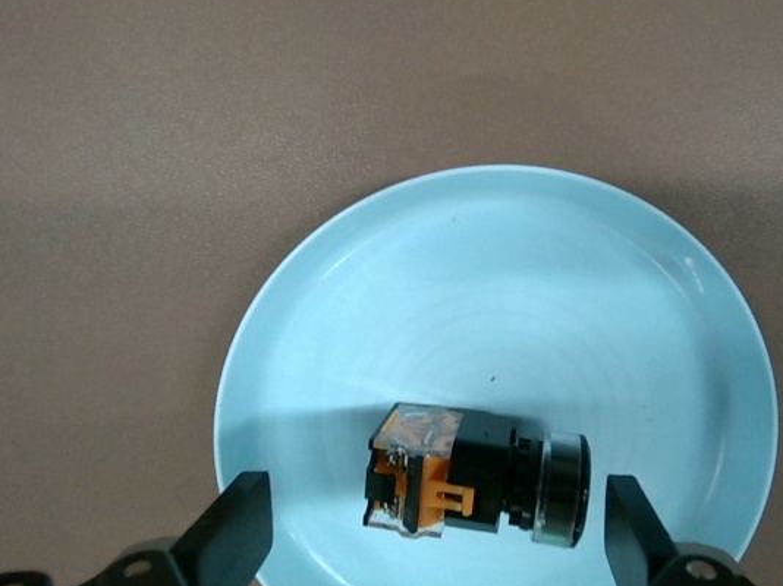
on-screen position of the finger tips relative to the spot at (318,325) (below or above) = Below
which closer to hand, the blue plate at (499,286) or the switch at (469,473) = The switch
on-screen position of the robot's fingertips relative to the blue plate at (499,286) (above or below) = Below
